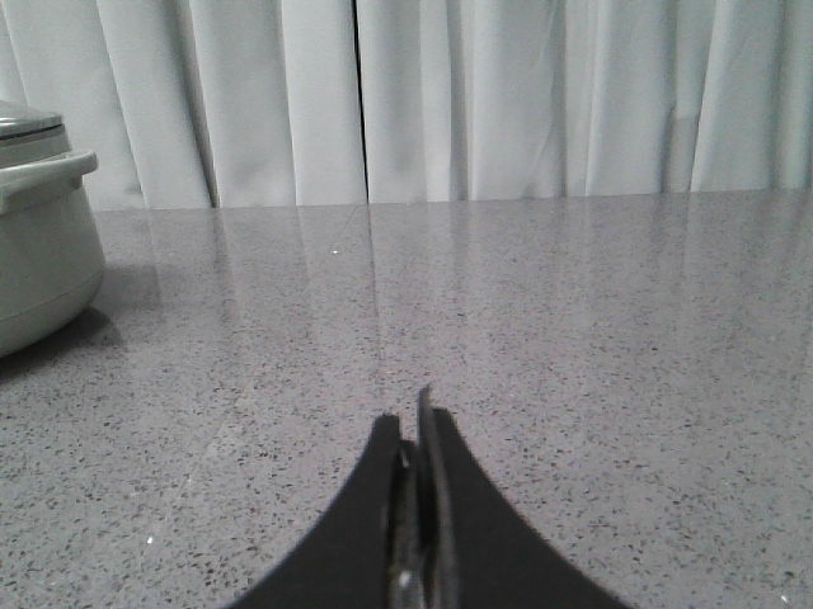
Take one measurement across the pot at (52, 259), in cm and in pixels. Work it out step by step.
True span ≈ 14.3 cm
Edge pixels: (52, 113), (52, 331)
Apparent span = 331 − 113 = 218 px
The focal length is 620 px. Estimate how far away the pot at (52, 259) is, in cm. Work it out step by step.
Depth = focal length × true span / apparent span = 620 × 14.3 / 218 = 40.7 cm
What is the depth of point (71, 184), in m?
0.394
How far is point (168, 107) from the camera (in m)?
0.747
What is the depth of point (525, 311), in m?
0.442
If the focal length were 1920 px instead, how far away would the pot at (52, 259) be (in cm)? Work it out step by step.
Depth = focal length × true span / apparent span = 1920 × 14.3 / 218 = 125.9 cm
